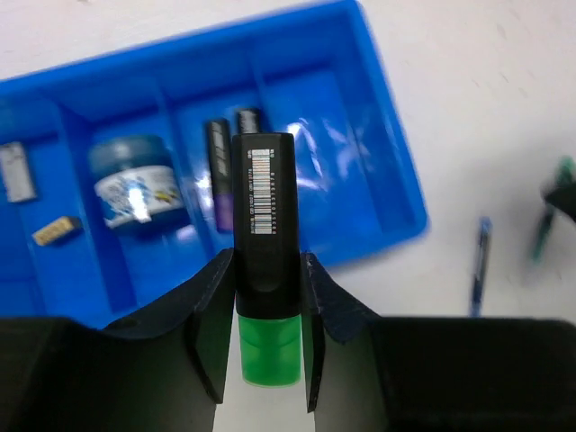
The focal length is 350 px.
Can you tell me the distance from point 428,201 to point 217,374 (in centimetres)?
31.1

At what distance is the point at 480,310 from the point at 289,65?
1.005 ft

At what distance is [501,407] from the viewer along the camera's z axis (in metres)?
0.029

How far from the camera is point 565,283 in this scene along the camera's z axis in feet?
1.176

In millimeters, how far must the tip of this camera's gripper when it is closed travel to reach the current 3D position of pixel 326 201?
206

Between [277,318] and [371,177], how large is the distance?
228mm

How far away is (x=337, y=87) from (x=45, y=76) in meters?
0.251

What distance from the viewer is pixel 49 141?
334mm

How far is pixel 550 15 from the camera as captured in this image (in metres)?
0.376

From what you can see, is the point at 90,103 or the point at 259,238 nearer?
the point at 259,238

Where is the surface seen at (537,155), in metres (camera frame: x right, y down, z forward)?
(0.269, -0.067, 0.366)

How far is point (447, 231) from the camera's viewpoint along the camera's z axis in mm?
356

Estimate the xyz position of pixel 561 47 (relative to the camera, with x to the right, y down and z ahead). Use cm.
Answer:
(29.9, -18.4, 37.5)

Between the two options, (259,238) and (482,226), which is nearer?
(259,238)

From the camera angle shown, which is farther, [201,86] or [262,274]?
[201,86]

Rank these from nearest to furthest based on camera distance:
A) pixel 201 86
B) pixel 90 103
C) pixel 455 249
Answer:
pixel 90 103, pixel 201 86, pixel 455 249

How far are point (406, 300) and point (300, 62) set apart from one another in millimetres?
255

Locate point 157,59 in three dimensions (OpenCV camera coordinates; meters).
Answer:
(-0.096, -0.123, 0.270)

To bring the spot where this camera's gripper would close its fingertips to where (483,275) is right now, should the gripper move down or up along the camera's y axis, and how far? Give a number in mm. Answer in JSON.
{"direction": "down", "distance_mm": 40}

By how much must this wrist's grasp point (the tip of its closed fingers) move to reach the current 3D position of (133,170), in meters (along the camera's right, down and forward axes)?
(-0.110, -0.055, 0.125)

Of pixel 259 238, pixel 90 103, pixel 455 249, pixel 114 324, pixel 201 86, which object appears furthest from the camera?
pixel 455 249

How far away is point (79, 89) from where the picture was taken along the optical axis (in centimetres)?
27.8

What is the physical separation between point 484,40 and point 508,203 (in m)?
0.176

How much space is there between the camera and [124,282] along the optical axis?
316 mm

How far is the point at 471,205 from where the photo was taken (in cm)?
35.8

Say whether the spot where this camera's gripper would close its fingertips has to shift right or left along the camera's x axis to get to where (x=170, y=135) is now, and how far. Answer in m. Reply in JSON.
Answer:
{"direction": "left", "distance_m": 0.087}

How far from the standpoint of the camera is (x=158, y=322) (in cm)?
7.4
